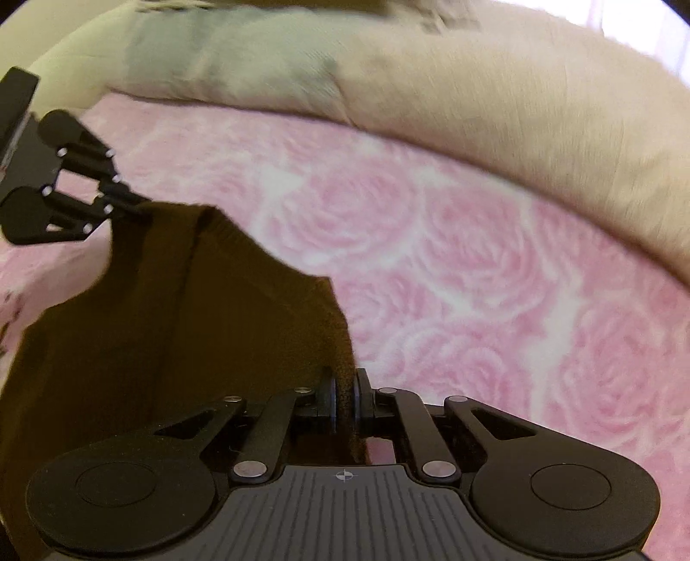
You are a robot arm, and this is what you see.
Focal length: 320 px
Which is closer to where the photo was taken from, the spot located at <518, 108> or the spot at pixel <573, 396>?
spot at pixel <573, 396>
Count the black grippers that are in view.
There are two black grippers in view.
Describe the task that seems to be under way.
Two grippers seem to be holding up a brown cloth over a bed, perhaps to fold it or spread it out.
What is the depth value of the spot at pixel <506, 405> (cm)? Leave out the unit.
19.7
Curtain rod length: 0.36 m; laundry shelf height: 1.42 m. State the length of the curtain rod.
0.36 m
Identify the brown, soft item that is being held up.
It is a piece of brown fabric, possibly a garment or a cloth.
